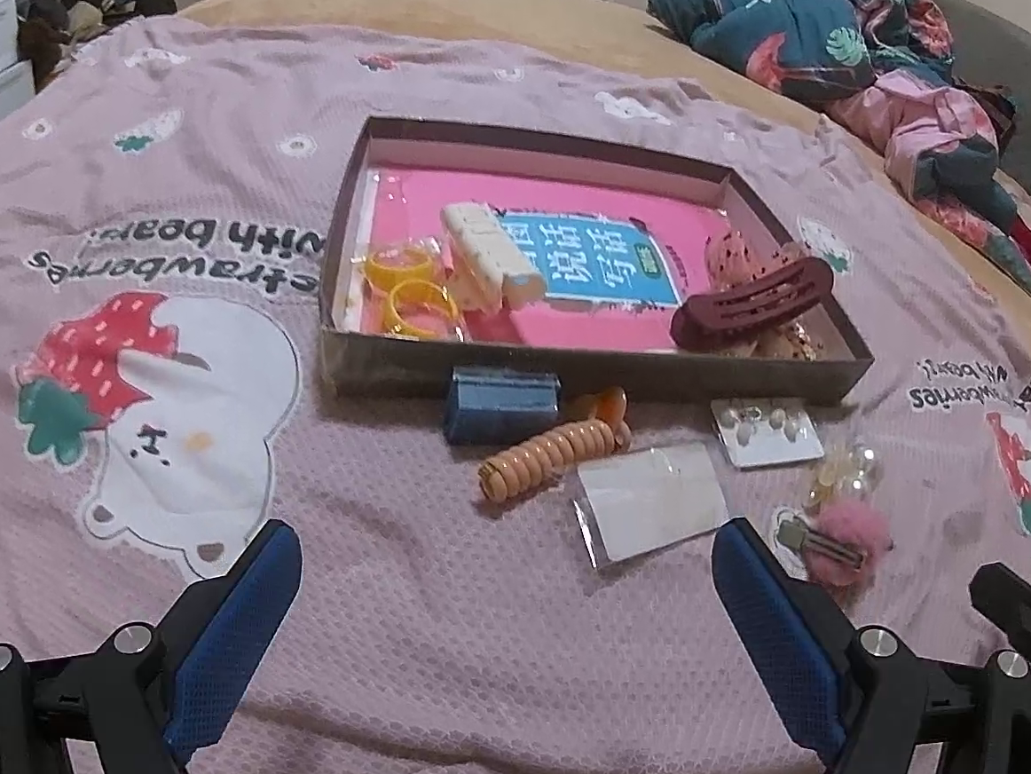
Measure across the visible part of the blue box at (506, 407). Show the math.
Physical size ~ 4.7 cm
Edge pixels: (445, 406), (562, 409)
Size in pixels = sqrt((562 - 445)**2 + (409 - 406)**2) = 117 px
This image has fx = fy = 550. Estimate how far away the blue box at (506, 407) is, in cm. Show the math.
Distance from the camera = focal length * physical size / size in pixels = 550 * 4.7 / 117 = 22.1 cm
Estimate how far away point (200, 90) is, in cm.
41.8
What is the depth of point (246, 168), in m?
0.332
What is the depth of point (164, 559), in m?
0.161
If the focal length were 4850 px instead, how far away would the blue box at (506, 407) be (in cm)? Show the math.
Distance from the camera = focal length * physical size / size in pixels = 4850 * 4.7 / 117 = 194.8 cm
